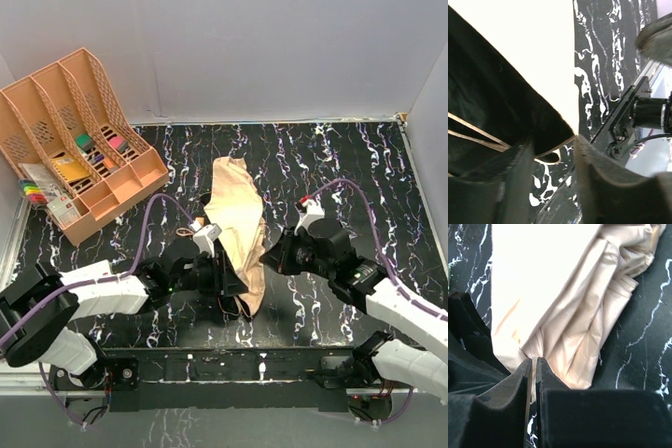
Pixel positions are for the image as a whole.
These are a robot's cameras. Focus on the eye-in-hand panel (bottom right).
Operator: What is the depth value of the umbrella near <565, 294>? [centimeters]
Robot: Roughly 16.3 centimeters.
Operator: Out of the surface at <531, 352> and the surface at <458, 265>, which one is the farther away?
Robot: The more distant is the surface at <458, 265>.
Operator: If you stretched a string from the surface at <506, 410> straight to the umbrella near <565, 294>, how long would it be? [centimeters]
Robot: Close to 12.1 centimeters.
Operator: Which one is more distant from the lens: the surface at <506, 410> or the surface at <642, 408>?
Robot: Looks like the surface at <506, 410>.
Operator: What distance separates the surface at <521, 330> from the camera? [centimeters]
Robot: Estimated at 16.0 centimeters.
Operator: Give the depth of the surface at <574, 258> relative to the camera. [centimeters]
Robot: About 15.2 centimeters.
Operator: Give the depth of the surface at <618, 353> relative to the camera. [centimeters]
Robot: 23.8 centimeters or so.
